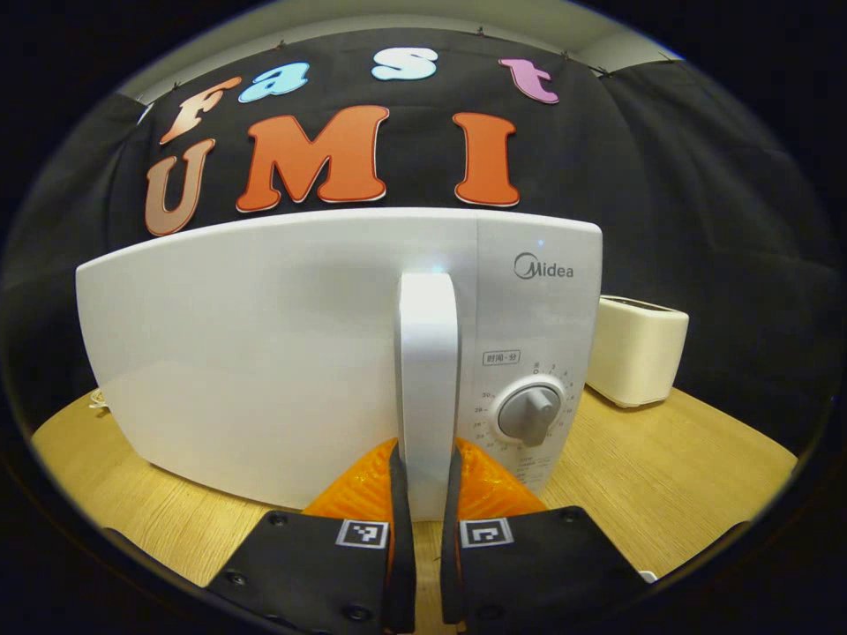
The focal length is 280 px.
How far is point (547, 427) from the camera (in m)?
0.132
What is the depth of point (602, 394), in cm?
35.3
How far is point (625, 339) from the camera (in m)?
0.307
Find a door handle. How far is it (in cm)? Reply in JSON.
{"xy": [427, 370], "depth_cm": 10.1}
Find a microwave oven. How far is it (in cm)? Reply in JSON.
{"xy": [277, 353], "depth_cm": 12.7}
